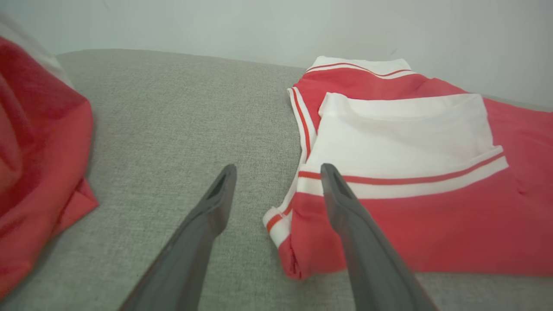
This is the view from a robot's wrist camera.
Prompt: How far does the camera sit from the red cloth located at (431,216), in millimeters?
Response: About 138 mm from the camera.

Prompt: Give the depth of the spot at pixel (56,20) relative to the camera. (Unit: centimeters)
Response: Approximately 38.1 cm.

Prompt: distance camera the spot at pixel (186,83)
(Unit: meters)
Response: 0.225 m from the camera.

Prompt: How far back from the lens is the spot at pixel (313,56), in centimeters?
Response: That's 43.6 cm.

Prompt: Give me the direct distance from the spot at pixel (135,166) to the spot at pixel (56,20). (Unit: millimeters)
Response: Somewhere around 505 mm.

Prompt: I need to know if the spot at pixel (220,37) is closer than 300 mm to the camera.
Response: no

